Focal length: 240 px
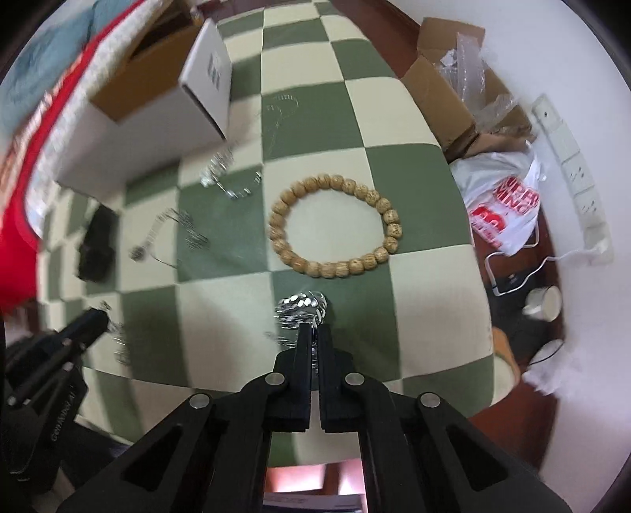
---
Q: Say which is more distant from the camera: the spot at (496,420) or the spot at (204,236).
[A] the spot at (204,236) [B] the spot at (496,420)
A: B
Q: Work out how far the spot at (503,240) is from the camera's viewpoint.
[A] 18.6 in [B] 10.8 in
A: A
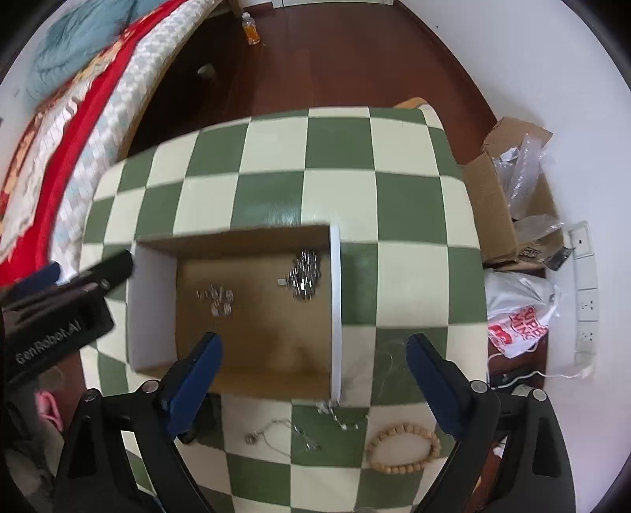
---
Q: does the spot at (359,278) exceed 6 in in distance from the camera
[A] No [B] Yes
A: B
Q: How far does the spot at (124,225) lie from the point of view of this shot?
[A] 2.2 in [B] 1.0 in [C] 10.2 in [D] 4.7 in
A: C
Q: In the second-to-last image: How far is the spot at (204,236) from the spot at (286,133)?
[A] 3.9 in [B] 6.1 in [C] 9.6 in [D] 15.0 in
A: A
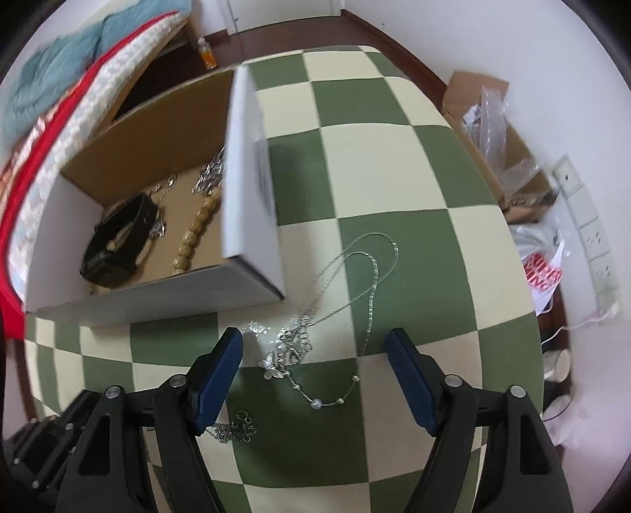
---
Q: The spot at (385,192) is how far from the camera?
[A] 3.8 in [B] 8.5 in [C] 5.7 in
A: C
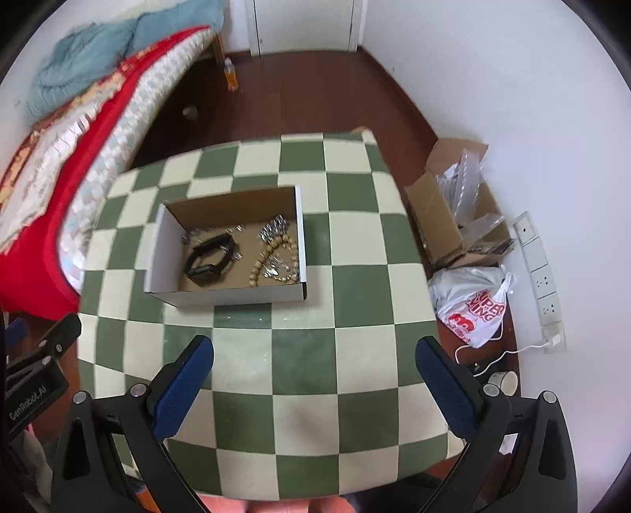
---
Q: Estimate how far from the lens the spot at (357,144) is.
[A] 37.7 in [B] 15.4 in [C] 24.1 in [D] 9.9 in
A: B
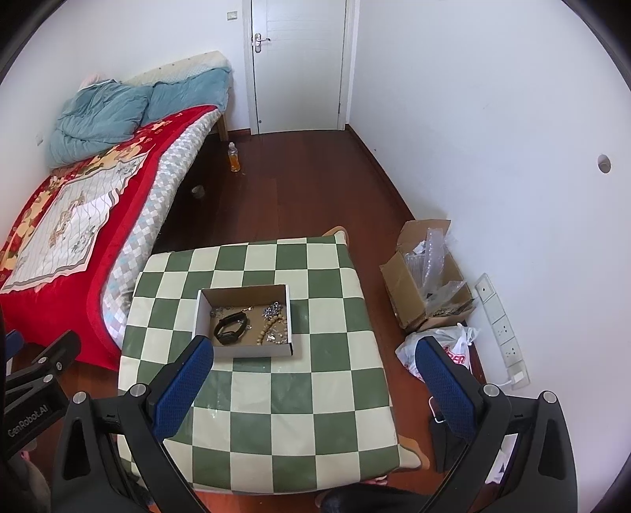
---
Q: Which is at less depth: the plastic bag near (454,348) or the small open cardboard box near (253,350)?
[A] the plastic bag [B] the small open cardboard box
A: B
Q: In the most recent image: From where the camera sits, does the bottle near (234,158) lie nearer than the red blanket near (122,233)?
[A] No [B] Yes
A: A
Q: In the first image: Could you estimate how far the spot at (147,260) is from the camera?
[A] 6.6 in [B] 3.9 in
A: A
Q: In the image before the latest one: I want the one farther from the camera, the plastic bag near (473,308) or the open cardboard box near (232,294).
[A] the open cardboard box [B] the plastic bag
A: B
